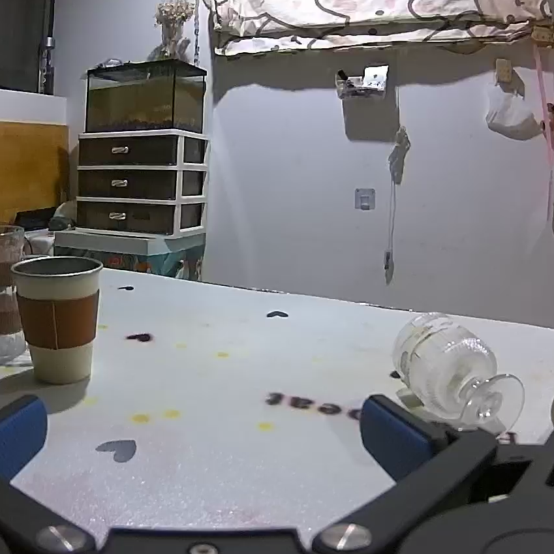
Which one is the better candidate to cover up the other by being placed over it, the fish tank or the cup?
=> The fish tank
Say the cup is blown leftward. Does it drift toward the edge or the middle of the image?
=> The edge
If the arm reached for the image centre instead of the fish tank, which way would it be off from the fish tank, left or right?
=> Right
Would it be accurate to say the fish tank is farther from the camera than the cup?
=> Yes
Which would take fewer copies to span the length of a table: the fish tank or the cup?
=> The fish tank
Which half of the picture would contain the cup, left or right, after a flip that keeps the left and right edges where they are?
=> Left
